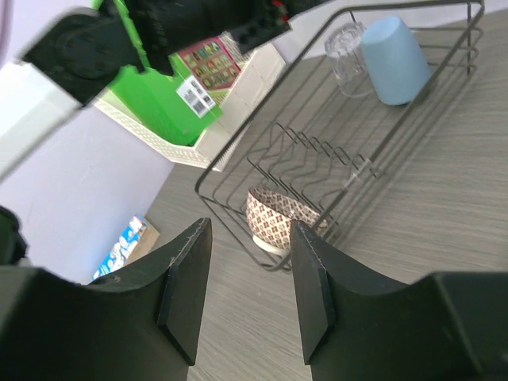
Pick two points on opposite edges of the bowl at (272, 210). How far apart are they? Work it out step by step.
Actual span ≈ 7.3 cm
Edge pixels: (261, 248), (287, 196)
Span in the image = √((287 - 261)² + (248 - 196)²) = 58 px
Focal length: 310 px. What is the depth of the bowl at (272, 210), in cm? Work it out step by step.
Distance = focal length × actual span / span in the image = 310 × 7.3 / 58 = 39.0 cm
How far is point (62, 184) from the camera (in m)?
0.72
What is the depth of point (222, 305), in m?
0.50
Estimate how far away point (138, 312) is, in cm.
5.7
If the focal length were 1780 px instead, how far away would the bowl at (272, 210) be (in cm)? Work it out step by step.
Distance = focal length × actual span / span in the image = 1780 × 7.3 / 58 = 224.0 cm
